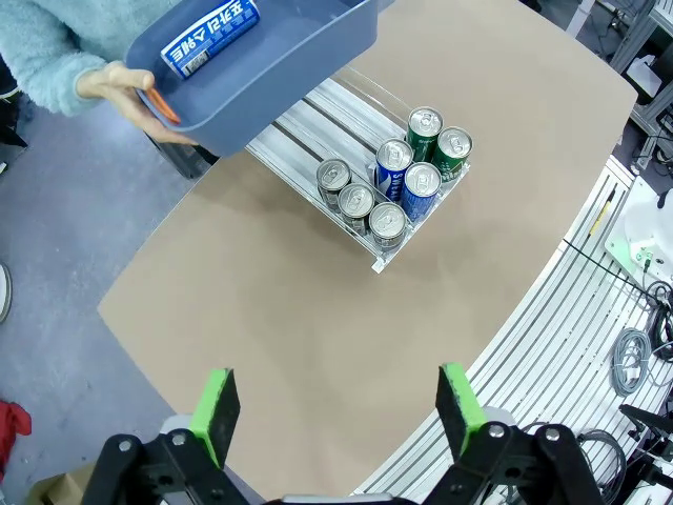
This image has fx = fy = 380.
Q1. Can you tell if point (x=304, y=297) is more than 40 centimetres away from the camera?
A1. Yes

Q2. Which is the far one, point (x=383, y=66) or point (x=298, y=478)?
A2. point (x=383, y=66)

Q3. Camera-to-point (x=529, y=358) range, in cm?
A3. 69.9

Q4. Say how far point (x=330, y=381) is from point (x=383, y=66). I need it in cm.
A4. 60.8

Q5. What's the camera depth reading for point (x=595, y=164), in cm?
A5. 62.8

